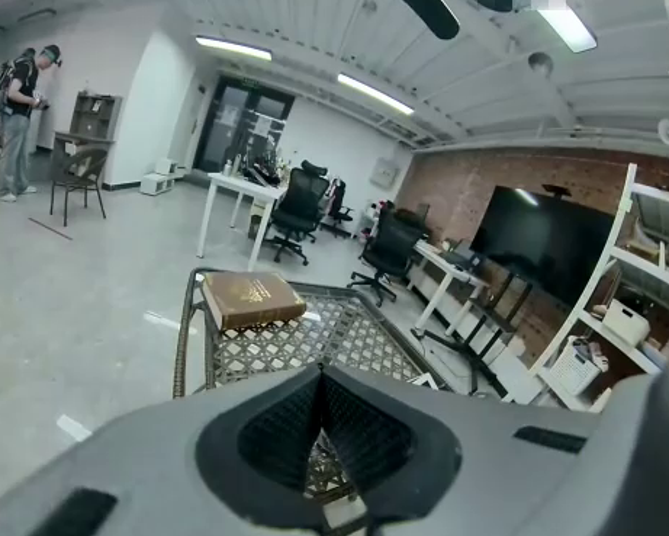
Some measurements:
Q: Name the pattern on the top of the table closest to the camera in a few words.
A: A diamond-like lattice
Q: Please report the distance between the lens and the spot at pixel <240, 347>. Answer in a sentence.
A: It's roughly 39 centimeters from the lens.
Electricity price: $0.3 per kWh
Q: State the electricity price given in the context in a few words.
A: $0.3 per kWh
Q: Assess if the spot at pixel <479, 105> is at a larger distance from the camera than the brick wall near <456, 188>. True or false?
A: False
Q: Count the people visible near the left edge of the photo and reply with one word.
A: One
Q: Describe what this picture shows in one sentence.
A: A gripper points toward a brown book on a lattice-topped table in an office with desks, black swivel chairs, a large screen and a person standing at the left.
Q: I'd like to know how much farther the spot at pixel <485, 179> is than the spot at pixel <164, 254> from where the camera is. Answer in a sentence.
A: It's 103 centimeters farther away.
